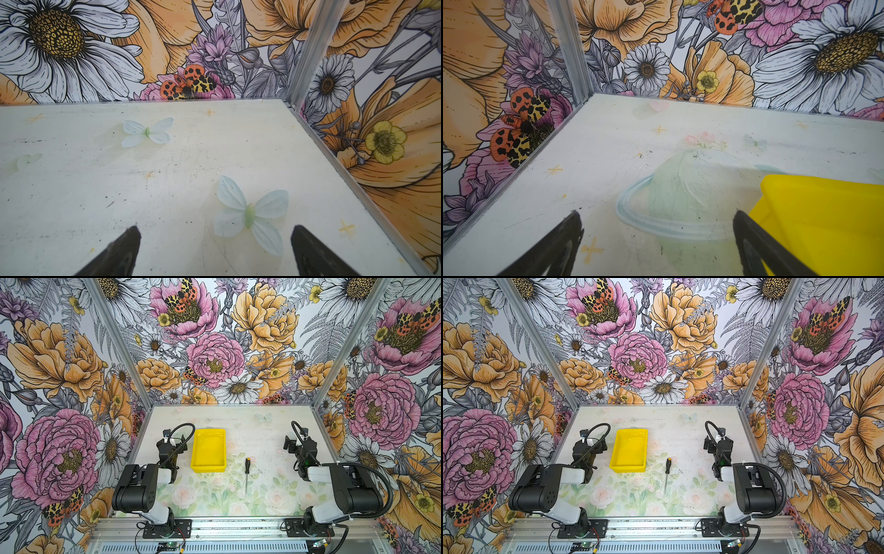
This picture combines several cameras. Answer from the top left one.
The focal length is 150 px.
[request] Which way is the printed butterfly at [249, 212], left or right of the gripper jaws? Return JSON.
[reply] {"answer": "right"}
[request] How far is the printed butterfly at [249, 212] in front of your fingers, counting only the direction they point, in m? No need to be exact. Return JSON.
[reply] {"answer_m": 0.08}
